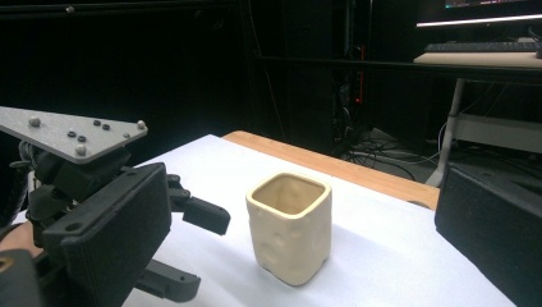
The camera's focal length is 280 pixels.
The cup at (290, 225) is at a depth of 0.28 meters.
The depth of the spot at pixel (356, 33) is 2.01 meters.
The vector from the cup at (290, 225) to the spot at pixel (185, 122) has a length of 1.32 meters.
